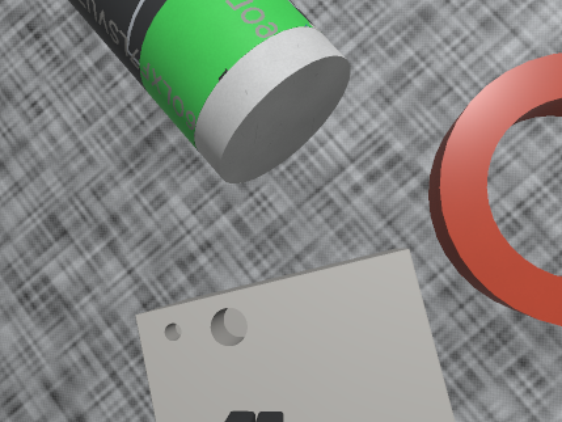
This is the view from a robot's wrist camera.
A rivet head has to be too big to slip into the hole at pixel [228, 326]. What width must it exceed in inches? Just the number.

0.6

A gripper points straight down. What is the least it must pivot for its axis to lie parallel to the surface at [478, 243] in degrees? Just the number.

90

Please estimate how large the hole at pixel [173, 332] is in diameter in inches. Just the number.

0.3

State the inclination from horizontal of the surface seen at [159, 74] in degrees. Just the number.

45

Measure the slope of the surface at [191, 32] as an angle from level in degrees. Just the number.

10

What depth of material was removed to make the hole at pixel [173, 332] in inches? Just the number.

0.4

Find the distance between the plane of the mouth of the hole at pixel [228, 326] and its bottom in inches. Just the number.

0.6

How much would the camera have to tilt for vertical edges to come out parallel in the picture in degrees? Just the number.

78

